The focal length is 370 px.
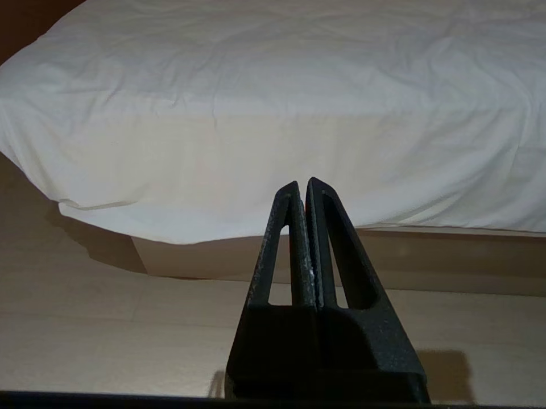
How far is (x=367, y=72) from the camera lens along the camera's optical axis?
54.6cm

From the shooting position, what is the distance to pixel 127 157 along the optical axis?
0.605 meters

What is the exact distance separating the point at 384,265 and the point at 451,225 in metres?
0.253

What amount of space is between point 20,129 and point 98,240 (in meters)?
0.530

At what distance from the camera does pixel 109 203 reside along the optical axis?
665 mm

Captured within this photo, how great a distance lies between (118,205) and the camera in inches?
26.38

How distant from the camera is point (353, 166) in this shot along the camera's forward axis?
0.582 metres

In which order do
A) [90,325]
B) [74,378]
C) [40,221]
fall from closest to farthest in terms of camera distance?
1. [74,378]
2. [90,325]
3. [40,221]

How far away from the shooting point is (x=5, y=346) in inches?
33.84

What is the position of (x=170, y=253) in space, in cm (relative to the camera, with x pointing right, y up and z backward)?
(-25.0, -12.1, -90.3)

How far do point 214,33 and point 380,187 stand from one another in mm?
394

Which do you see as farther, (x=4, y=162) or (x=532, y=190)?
(x=4, y=162)

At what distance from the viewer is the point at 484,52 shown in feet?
1.819

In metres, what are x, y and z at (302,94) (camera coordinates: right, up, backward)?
(0.042, 0.158, -0.540)

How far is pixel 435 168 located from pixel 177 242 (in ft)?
1.491

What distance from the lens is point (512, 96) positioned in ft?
1.702

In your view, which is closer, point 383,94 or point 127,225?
point 383,94

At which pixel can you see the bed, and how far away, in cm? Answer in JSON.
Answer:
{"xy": [271, 113], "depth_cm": 54.3}
